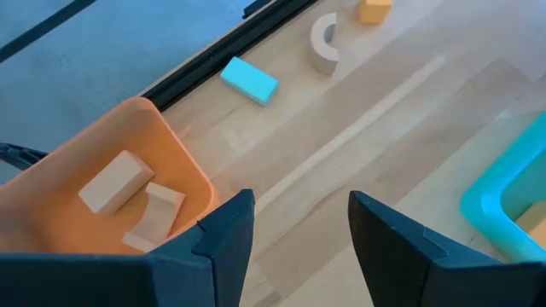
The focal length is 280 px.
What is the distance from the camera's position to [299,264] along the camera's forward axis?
0.903 ft

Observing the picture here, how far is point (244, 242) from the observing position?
0.285ft

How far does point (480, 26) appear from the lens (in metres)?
0.335

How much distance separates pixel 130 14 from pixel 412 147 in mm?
1472

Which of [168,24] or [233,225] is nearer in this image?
[233,225]

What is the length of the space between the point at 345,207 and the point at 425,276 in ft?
0.770

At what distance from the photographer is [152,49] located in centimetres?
125.2

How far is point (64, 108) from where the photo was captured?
1188 mm

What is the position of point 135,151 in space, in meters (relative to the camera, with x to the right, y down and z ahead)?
(-0.153, -0.006, 0.300)

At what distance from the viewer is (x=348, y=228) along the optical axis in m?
0.282

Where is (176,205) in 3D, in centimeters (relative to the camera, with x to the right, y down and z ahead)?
(-9.9, 4.9, 27.4)

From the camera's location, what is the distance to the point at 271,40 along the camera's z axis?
33.8 centimetres

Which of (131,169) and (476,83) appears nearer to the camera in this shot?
(131,169)

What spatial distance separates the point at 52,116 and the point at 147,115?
1.247 m

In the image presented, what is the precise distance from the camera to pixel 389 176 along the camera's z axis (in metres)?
0.294

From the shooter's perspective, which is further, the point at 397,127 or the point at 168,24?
the point at 168,24

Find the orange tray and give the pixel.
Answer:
(102,170)

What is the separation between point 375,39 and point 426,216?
21.3cm
